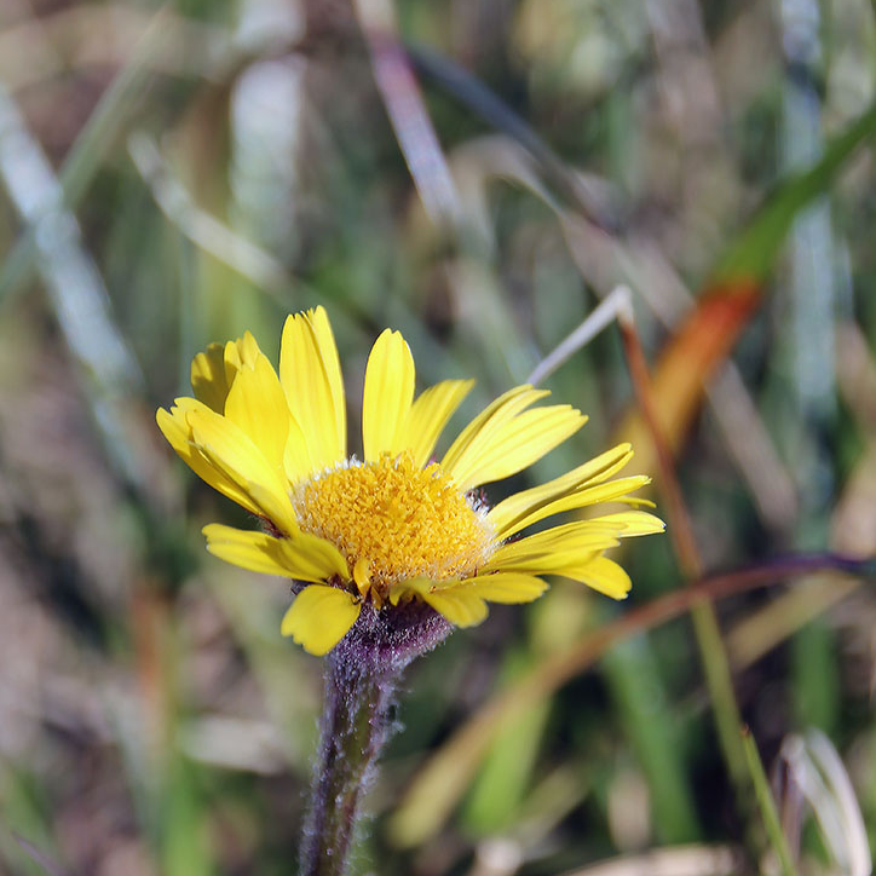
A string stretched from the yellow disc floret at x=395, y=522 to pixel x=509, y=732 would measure 4.9 cm.
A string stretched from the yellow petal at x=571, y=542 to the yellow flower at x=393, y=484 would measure 1.5 cm.
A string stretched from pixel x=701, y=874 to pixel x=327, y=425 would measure 5.2 cm.
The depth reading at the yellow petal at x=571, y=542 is 8.7 cm.
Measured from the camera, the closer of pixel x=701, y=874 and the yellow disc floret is the yellow disc floret.
